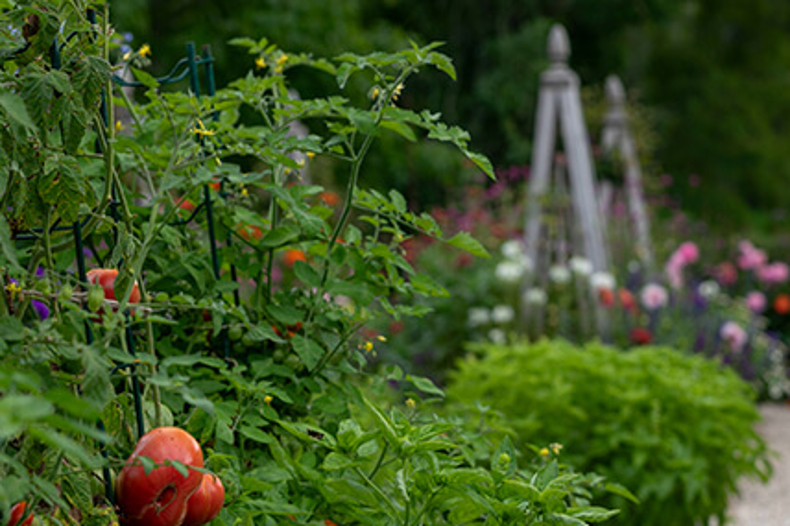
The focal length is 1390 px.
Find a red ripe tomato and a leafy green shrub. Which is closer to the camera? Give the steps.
Red ripe tomato: at (159, 482), depth ≈ 142.6 cm
Leafy green shrub: at (630, 427), depth ≈ 284.4 cm
Comparison: 142.6 < 284.4
Closer to the camera: red ripe tomato
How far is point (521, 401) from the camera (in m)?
2.877
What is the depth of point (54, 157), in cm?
141.1
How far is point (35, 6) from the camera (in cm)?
139.4
